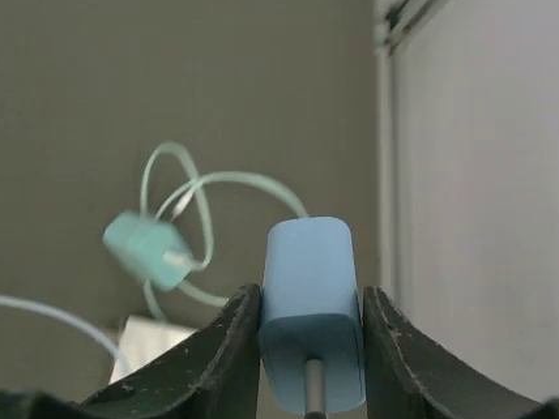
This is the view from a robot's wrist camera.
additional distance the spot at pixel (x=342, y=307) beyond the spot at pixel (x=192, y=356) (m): 0.026
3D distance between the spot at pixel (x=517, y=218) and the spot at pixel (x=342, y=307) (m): 0.288
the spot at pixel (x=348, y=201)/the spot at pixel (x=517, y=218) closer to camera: spot at pixel (x=517, y=218)
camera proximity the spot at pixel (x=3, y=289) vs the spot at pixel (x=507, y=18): spot at pixel (x=3, y=289)
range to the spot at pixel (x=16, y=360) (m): 0.334
